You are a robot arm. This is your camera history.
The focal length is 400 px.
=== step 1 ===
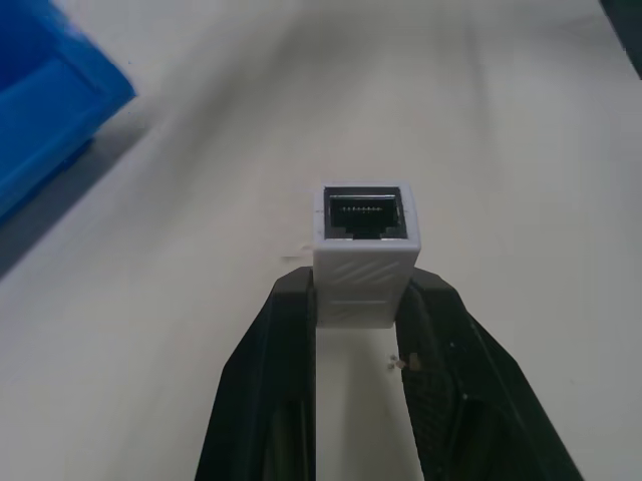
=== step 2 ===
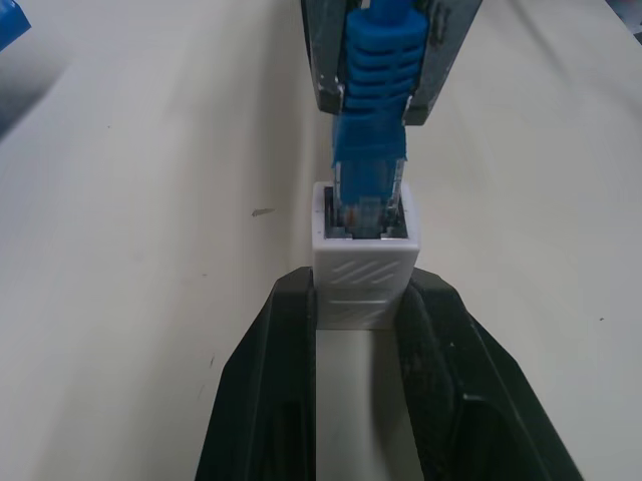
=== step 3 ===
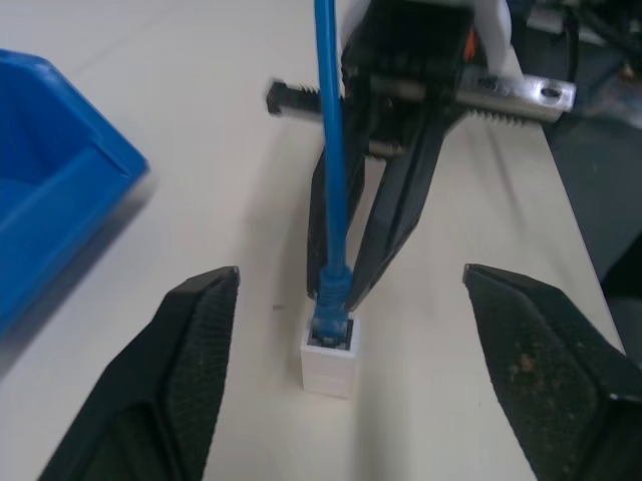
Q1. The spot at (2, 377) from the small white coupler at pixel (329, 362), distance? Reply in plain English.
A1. They're about 13.8 centimetres apart.

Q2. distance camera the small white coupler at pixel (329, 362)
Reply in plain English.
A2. 14.2 centimetres, roughly.

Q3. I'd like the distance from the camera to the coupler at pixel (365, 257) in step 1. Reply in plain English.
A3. It's roughly 7.7 centimetres from the lens.

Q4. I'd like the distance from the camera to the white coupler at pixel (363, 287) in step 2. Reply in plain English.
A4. Depth: 8.3 centimetres.

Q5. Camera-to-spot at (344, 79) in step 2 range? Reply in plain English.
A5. Its depth is about 6.5 centimetres.

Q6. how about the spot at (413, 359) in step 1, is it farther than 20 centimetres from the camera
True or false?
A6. false

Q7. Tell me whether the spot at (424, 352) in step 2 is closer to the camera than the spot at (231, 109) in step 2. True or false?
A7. true

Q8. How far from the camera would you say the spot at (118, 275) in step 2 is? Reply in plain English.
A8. I'd estimate 11.0 centimetres.

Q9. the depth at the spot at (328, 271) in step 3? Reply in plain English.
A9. It's 11.4 centimetres away.

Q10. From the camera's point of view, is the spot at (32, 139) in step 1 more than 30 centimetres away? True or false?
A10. false

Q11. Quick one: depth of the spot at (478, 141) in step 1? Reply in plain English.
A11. Depth: 19.3 centimetres.

